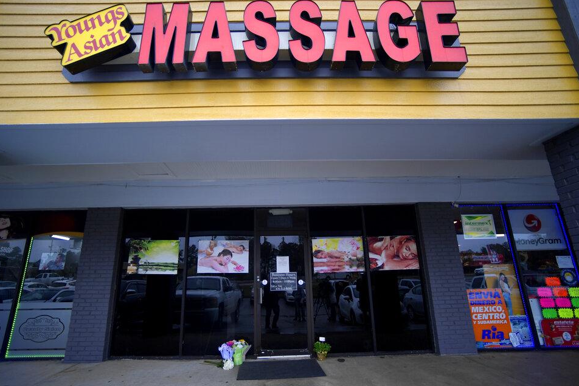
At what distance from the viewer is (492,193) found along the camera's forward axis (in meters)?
6.03

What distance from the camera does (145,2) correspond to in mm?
3624

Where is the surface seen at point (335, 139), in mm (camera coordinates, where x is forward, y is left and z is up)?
(3632, -556, 649)

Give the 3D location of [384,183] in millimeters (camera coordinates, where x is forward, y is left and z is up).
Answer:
(5728, -1821, 174)

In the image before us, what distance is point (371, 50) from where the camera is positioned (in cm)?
316

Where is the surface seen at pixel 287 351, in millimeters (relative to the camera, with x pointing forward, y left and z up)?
(5384, 41, -2873)

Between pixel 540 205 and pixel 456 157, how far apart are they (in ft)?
11.9

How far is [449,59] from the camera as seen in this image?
317 cm

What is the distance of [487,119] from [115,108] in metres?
4.04

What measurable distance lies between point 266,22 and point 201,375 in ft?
16.3

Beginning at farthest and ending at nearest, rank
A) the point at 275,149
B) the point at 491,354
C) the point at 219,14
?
the point at 491,354
the point at 275,149
the point at 219,14

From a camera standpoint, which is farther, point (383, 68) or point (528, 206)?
point (528, 206)

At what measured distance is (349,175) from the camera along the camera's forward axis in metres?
5.51

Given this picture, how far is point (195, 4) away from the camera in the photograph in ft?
11.9

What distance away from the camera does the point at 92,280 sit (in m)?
5.57

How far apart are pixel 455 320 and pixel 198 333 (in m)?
4.77

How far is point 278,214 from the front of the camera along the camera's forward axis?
6.02m

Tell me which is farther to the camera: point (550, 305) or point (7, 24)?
point (550, 305)

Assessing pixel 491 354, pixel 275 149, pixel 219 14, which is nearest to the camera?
pixel 219 14

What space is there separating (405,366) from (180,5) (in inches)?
237

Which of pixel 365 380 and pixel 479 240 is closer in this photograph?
pixel 365 380

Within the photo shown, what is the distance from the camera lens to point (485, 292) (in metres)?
5.83

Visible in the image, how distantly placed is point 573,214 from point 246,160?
3.94 m
